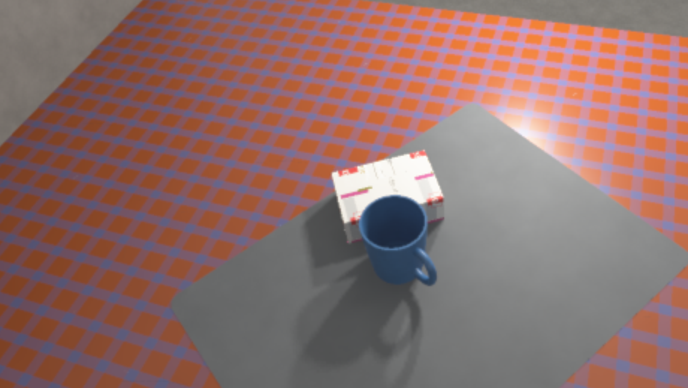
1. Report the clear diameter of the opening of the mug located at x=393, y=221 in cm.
~7.3 cm.
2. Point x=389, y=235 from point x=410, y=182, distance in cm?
~7.5 cm.
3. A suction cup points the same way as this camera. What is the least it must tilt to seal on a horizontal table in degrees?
~40 degrees.
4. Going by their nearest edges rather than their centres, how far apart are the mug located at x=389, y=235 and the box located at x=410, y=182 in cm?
~0.9 cm.
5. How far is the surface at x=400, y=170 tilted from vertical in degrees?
~90 degrees.
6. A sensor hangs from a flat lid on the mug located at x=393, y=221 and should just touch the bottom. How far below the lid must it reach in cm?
~8.2 cm.
